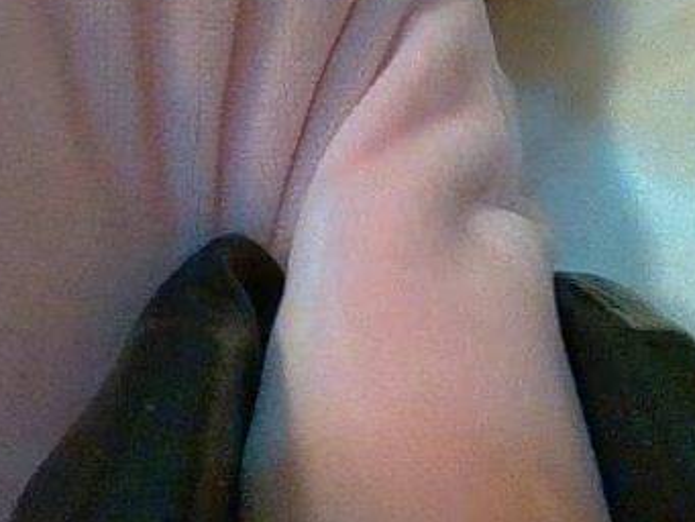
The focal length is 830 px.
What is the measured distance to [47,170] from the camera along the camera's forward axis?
0.280 ft

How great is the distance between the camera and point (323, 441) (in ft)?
0.233

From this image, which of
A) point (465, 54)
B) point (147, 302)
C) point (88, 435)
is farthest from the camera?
point (465, 54)

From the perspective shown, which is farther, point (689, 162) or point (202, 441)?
point (689, 162)

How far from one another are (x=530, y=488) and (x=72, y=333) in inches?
1.94

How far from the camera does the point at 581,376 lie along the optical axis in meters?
0.083

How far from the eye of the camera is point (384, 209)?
91 millimetres

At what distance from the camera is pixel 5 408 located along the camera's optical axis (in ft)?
0.265

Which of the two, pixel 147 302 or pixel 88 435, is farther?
pixel 147 302

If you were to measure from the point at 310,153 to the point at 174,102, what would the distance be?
18 millimetres

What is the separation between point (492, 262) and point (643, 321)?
1.6cm

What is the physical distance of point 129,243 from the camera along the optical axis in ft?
0.307

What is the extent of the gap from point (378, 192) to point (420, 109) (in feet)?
0.049

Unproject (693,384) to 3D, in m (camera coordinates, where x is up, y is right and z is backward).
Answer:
(-0.011, 0.030, -0.074)

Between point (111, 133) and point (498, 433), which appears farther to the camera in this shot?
point (111, 133)

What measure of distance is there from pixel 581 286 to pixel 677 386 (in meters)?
0.023

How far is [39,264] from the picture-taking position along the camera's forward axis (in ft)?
0.277

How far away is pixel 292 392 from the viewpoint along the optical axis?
0.249 feet

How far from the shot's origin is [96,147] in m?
0.090

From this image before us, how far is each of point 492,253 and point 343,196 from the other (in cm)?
1.9

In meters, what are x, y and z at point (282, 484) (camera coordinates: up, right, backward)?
(-0.019, -0.005, -0.070)

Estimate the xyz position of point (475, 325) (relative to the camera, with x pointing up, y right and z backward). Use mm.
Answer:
(-6, 12, -79)

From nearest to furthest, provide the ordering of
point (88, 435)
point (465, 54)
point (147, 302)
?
point (88, 435) → point (147, 302) → point (465, 54)
